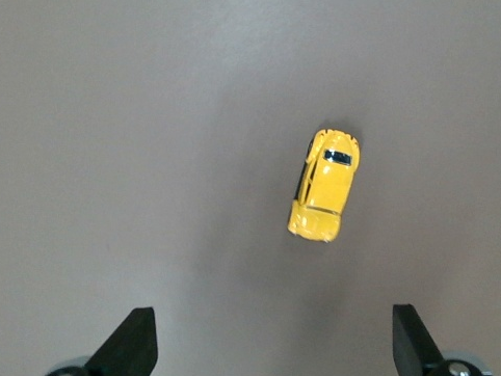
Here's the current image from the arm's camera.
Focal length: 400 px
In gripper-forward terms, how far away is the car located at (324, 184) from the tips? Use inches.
That'd be 8.1 inches.
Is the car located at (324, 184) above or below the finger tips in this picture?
In the picture, the car located at (324, 184) is above the finger tips.
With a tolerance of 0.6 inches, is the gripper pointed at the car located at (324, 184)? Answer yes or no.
no
